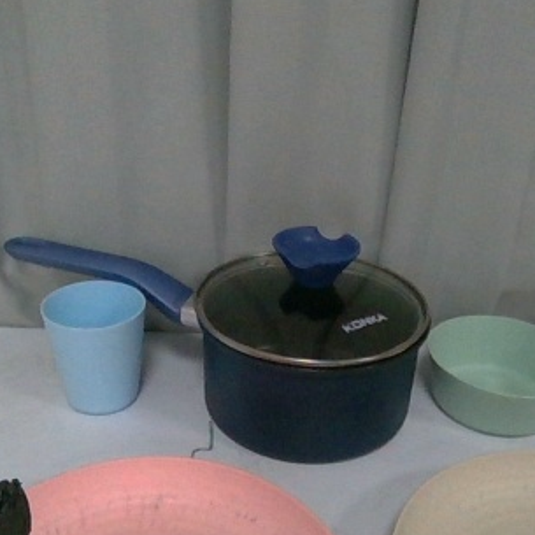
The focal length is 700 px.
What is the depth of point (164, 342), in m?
0.637
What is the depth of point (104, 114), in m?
0.515
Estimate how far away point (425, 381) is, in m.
0.590
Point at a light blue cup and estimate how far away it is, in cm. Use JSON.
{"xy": [97, 372], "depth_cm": 52.0}
